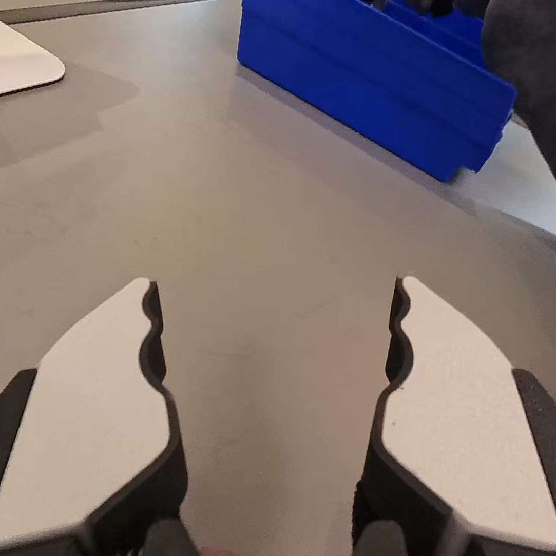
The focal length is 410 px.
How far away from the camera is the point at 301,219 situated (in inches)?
12.54

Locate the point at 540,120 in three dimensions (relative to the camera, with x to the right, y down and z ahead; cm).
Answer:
(22.4, -13.1, 36.1)

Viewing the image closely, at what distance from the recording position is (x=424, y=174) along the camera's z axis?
430 mm

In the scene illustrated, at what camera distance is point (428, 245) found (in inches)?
13.65

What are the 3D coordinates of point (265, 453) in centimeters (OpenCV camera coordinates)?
(-0.6, 8.3, 18.8)

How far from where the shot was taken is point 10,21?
0.39 metres

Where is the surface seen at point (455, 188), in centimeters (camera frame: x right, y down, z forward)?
(18.2, -8.9, 43.0)

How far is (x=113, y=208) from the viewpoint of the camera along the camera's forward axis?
0.884 feet

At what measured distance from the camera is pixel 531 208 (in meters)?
0.45

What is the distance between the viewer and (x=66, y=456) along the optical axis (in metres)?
0.07

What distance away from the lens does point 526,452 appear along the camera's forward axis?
68mm

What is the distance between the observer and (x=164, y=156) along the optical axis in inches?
12.67
